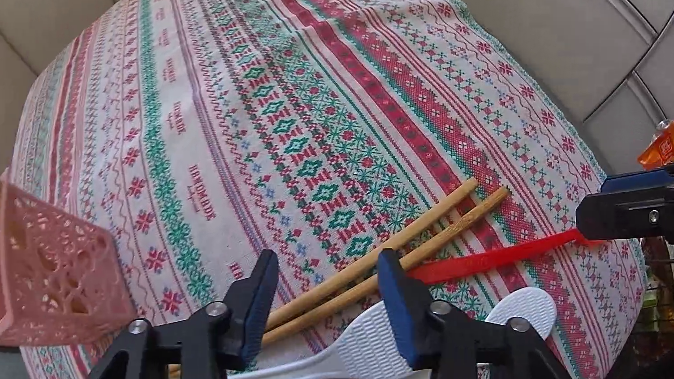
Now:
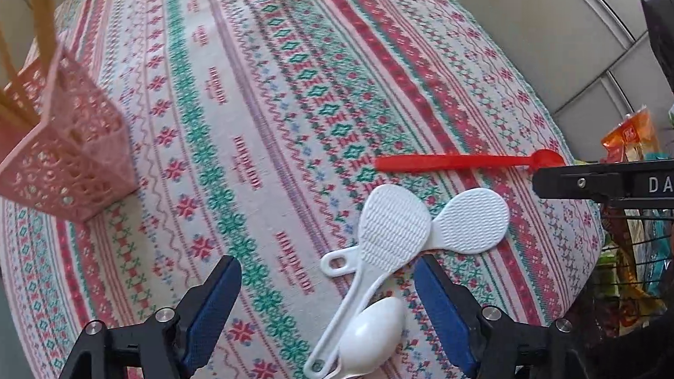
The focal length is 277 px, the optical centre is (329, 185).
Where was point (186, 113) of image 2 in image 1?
[171, 230]
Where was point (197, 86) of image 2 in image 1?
[179, 194]
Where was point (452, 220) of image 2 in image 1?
hidden
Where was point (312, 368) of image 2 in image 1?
out of view
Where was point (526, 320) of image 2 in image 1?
out of view
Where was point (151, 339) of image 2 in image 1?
on the gripper
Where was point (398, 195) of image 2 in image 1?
hidden
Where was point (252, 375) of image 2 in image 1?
out of view
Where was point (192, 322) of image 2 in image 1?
on the gripper
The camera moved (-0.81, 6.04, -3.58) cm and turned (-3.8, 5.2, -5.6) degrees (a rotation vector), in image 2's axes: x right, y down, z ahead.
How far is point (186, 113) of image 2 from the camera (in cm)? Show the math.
Match in image 1: (171, 230)
Lens distortion: too large to triangulate
Depth ≈ 17.6 cm
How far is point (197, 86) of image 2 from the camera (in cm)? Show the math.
Match in image 1: (179, 194)
Lens distortion: too large to triangulate
Depth ≈ 18.4 cm
